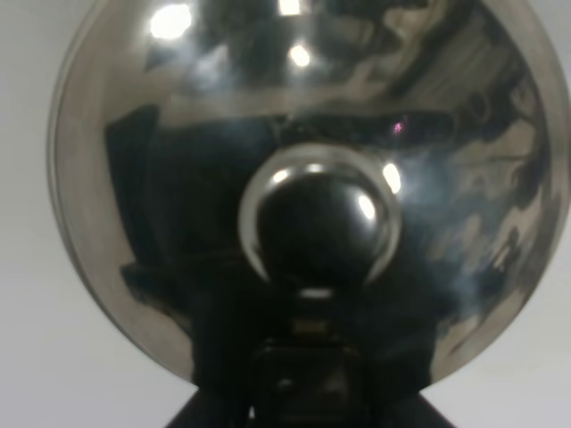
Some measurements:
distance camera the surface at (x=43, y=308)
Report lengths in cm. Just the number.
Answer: 28.0
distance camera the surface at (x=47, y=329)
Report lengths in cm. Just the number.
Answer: 28.3
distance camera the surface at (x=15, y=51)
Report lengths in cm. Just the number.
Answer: 26.1
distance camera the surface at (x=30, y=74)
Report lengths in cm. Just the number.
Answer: 26.3
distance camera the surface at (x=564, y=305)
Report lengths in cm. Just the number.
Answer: 25.1
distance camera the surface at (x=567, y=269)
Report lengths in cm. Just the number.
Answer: 23.4
